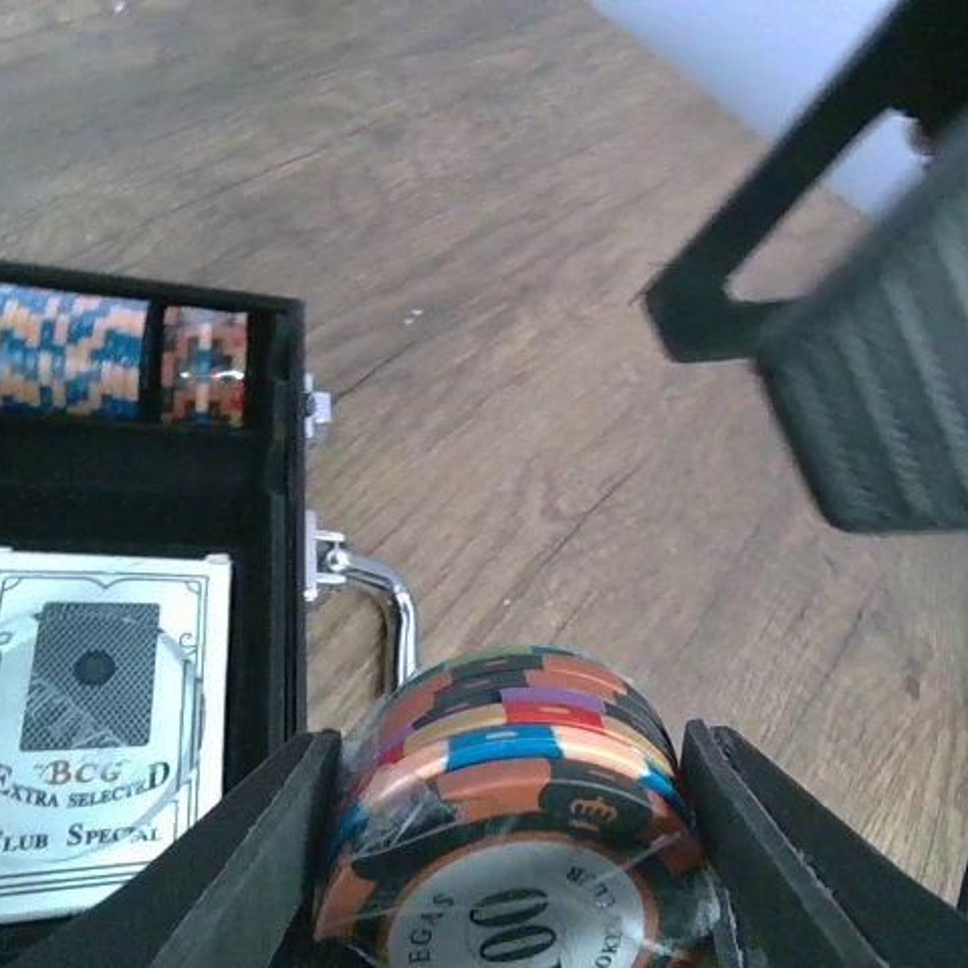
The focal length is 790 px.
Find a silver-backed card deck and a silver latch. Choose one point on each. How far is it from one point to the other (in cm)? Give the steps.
Silver-backed card deck: pixel (43, 821), depth ≈ 18.2 cm
Silver latch: pixel (333, 565), depth ≈ 24.6 cm
Difference in the image plane ≈ 7.7 cm
Depth difference = 24.6 - 18.2 = 6.4 cm
Distance = sqrt(difference in the image plane^2 + depth difference^2) = sqrt(7.7^2 + 6.4^2) = 10.0 cm
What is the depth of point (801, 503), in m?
0.368
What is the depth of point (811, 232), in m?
0.497
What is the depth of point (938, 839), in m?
0.299
